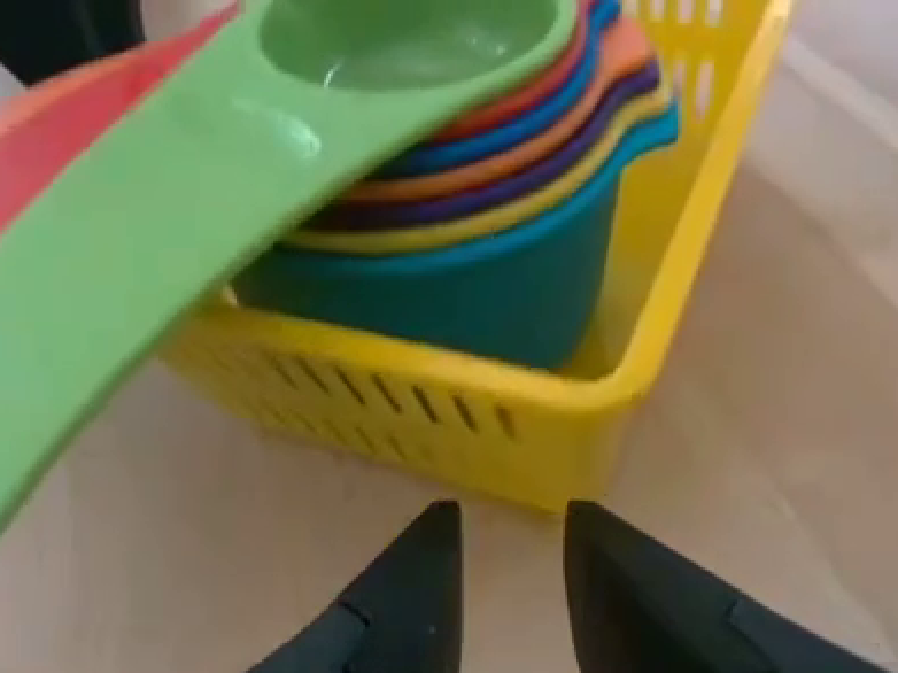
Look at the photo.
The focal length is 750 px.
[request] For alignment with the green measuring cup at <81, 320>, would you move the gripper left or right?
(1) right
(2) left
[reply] 2
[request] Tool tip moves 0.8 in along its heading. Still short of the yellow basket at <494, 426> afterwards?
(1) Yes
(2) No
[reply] 2
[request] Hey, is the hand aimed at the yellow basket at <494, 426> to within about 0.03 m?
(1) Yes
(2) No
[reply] 1
